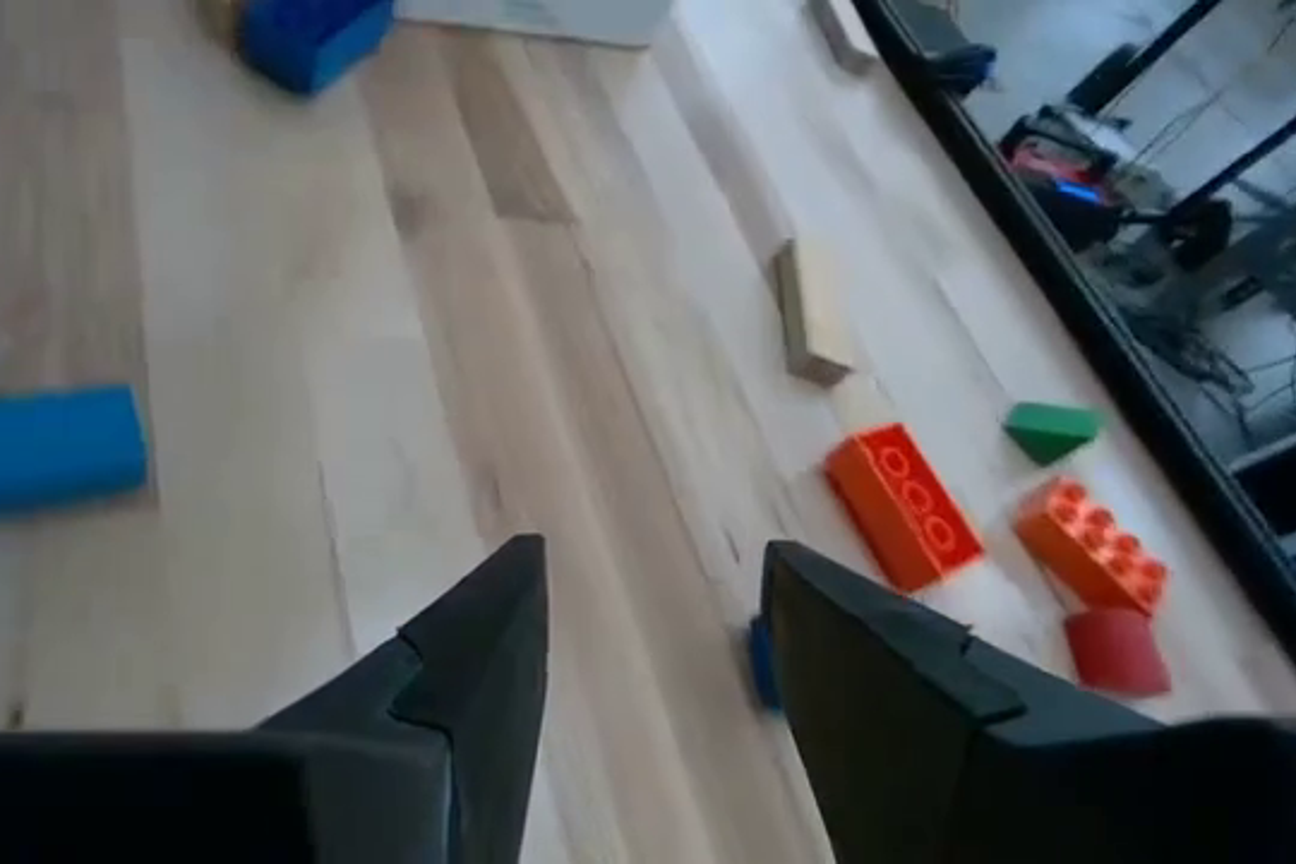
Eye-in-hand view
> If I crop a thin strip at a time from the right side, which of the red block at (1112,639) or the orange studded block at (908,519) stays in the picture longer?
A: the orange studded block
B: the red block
A
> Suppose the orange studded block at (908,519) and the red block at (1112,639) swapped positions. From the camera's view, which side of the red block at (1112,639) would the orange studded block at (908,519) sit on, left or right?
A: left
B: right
B
